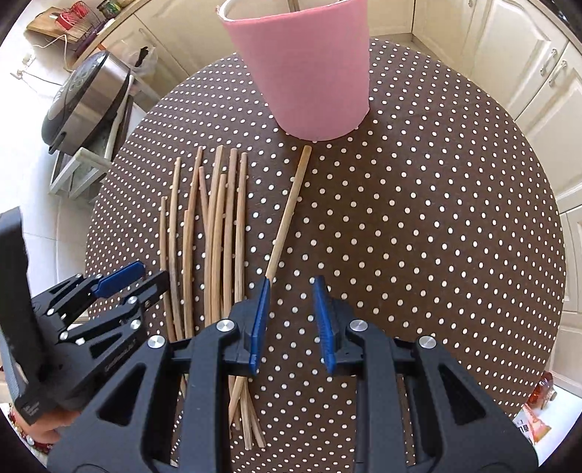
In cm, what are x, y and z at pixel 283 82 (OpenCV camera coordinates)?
(-0.5, -8.6, 10.8)

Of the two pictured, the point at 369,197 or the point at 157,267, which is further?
the point at 157,267

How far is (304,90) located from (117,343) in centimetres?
18.1

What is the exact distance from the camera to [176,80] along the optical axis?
2.857 ft

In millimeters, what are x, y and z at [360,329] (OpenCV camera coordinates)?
(27, 36, 80)

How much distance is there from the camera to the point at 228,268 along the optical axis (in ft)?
0.537

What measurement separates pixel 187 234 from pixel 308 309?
113 mm

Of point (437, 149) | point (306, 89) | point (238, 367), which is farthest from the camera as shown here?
point (437, 149)

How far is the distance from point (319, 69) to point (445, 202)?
122 millimetres

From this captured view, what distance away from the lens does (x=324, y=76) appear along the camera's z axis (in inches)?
3.92

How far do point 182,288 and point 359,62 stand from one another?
0.210 meters

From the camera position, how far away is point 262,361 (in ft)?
0.500

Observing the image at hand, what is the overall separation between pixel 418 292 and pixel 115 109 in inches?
30.72

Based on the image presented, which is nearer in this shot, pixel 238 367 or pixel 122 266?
pixel 238 367

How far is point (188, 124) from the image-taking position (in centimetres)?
20.3

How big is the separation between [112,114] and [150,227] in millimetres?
568

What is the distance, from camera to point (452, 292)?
0.126 metres

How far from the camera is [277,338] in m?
0.153

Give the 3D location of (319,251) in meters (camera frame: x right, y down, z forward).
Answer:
(0.019, 0.010, 0.154)

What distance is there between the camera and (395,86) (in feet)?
0.507

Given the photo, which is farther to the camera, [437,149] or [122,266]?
[122,266]

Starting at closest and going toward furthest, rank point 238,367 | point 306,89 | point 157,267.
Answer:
point 238,367, point 306,89, point 157,267

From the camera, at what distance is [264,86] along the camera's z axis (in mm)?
120
